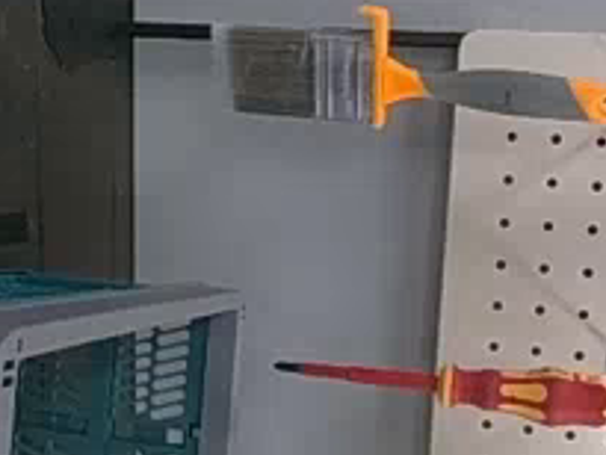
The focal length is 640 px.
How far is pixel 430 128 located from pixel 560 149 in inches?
3.77

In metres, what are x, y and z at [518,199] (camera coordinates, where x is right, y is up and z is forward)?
(0.145, 0.019, 0.416)

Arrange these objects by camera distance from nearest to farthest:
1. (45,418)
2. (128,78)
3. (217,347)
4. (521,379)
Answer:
(521,379)
(217,347)
(45,418)
(128,78)

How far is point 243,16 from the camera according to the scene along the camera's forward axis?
497mm

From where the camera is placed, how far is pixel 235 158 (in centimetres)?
51.3

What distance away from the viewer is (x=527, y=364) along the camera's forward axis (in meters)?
0.43

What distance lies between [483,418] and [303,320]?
158 mm

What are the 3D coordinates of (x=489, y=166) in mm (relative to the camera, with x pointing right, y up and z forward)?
(126, 41, 419)

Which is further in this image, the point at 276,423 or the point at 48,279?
the point at 276,423

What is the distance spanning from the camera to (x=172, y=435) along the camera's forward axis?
1.286 ft

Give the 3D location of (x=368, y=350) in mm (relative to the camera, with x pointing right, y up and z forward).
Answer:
(52, -96, 500)

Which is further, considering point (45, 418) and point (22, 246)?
point (22, 246)

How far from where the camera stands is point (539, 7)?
427 mm

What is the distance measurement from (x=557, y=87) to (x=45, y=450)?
1.195 feet

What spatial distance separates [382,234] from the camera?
48.2 centimetres

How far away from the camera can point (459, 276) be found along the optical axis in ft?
1.43

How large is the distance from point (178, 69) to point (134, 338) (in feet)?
0.74

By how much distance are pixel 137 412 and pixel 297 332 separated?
6.12 inches

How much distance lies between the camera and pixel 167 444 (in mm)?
391

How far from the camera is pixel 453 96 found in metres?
0.34

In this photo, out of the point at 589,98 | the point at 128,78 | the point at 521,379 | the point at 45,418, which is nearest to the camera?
the point at 589,98

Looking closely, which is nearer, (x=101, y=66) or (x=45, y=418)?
(x=45, y=418)

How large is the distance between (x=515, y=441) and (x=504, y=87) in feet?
0.84
